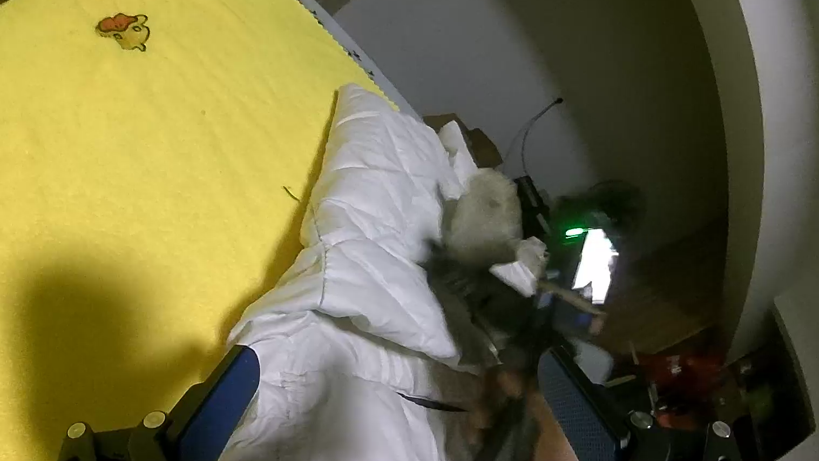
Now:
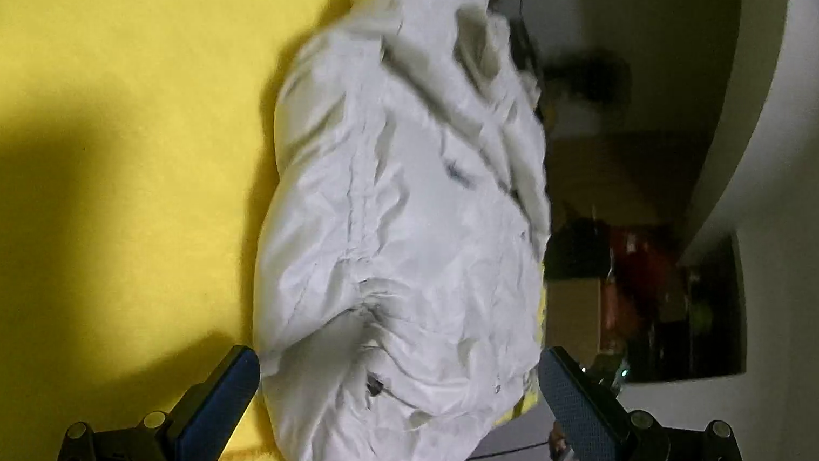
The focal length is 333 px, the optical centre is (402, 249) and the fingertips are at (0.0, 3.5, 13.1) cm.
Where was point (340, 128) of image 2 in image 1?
[257, 424]
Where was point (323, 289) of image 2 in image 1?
out of view
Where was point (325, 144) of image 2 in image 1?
[244, 440]
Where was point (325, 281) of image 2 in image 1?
out of view
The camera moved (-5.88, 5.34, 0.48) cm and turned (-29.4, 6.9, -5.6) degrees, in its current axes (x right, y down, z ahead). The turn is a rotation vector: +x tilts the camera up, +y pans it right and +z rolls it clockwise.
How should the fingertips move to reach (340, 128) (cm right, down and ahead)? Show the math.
In image 1: (257, 424)
Lens distortion: too large to triangulate
Depth by eye ≈ 12.9 cm
Right of the camera ≈ -2.6 cm
Down from the camera ≈ -5.0 cm
From the fingertips = (right, down, depth) − fingertips = (-2.6, -5.0, 12.9) − (0.0, 3.5, 13.1) = (-2.6, -8.5, -0.2) cm
Between the fingers? no
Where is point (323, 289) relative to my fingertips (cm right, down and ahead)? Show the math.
In image 1: out of view, so can't triangulate
Depth by eye ≈ 13.9 cm
Right of the camera = (x − centre x) × depth ÷ focal length = (323 − 402) × 13.9 ÷ 333 = -3.3 cm
Down from the camera = (y − centre y) × depth ÷ focal length = (289 − 249) × 13.9 ÷ 333 = 1.7 cm
From the fingertips = (right, down, depth) − fingertips = (-3.3, 1.7, 13.9) − (0.0, 3.5, 13.1) = (-3.3, -1.8, 0.8) cm
Between the fingers? maybe
